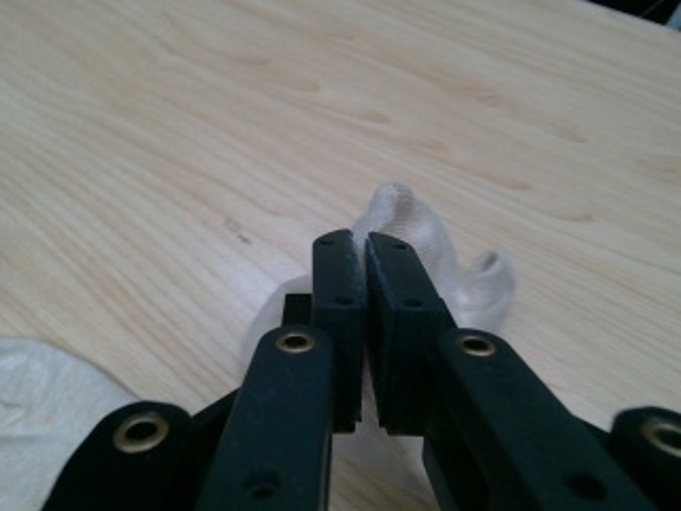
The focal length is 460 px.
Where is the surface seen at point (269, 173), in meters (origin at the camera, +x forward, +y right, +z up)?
(0.234, -0.036, 0.042)

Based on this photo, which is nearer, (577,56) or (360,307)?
(360,307)

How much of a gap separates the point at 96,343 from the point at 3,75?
20.5 centimetres

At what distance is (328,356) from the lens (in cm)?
6.9

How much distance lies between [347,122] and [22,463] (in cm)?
21.4

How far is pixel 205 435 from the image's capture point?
0.064 metres

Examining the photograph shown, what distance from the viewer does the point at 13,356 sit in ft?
0.540

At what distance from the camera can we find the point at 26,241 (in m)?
0.197

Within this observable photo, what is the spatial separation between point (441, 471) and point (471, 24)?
0.351 meters

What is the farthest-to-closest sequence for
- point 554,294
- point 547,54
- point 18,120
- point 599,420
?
1. point 547,54
2. point 18,120
3. point 554,294
4. point 599,420

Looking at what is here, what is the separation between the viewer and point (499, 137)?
26.5 cm

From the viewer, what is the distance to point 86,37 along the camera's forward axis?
0.299 m

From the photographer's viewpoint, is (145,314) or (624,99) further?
(624,99)

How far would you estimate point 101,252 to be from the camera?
0.196m

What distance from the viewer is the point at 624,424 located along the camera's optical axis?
0.060m

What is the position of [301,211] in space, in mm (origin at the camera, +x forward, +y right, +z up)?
(219, -19, 21)

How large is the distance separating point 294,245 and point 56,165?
13.1 cm
